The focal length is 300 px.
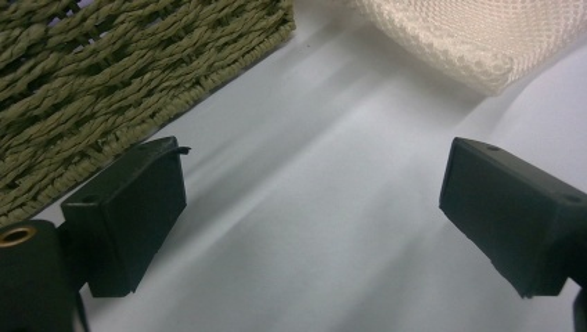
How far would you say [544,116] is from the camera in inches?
5.24

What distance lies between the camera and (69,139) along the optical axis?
112 millimetres

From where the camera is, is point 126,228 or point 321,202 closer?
point 126,228

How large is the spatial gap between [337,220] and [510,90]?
0.11 meters

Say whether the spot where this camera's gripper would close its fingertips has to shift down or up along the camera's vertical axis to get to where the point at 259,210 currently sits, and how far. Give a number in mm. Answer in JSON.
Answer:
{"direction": "down", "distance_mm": 22}

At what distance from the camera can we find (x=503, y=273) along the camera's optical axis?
0.240 feet

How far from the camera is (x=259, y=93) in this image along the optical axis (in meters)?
0.15

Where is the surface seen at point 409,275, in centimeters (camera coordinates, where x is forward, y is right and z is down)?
(10.3, 4.0, 3.8)

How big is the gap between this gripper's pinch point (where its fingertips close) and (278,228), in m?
0.03

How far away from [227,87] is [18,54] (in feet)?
0.26

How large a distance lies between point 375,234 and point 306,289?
32 mm

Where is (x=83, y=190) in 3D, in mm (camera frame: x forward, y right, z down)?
(66, -47, 5)

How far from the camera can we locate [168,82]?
12.7 cm

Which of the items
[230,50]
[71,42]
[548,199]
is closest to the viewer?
[548,199]

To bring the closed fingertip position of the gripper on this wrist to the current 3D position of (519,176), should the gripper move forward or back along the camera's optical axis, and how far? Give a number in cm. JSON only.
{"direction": "back", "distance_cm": 4.0}

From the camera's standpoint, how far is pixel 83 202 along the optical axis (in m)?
0.06

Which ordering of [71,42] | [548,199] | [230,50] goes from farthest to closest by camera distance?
[230,50], [71,42], [548,199]

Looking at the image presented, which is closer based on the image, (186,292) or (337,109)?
(186,292)

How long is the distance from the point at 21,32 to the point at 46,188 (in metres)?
0.06

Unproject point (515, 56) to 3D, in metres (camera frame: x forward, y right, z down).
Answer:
(0.143, 0.107, -0.053)

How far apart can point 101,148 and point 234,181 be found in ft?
0.19

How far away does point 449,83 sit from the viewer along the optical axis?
0.14m

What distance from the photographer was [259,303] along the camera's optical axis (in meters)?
0.10

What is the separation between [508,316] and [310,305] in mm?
64

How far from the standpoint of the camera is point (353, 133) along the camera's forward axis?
13.3 cm

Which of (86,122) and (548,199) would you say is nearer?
(548,199)

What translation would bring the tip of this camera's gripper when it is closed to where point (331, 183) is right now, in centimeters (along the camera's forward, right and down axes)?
(1.4, 1.1, 1.1)
